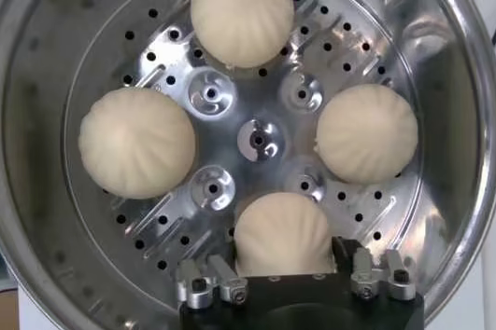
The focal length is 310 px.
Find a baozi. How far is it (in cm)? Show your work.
Pixel: (281, 228)
Endpoints: (233, 236), (329, 231)
Span in pixels = sqrt((329 - 233)**2 + (236 - 231)**2) = 96 px
Actual span ~ 7.2 cm
Distance = focal length * actual span / span in pixels = 310 * 7.2 / 96 = 23.2 cm
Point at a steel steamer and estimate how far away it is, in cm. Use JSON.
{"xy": [6, 186], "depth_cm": 16.1}
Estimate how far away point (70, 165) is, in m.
0.214
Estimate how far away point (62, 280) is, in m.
0.169
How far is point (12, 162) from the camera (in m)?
0.168
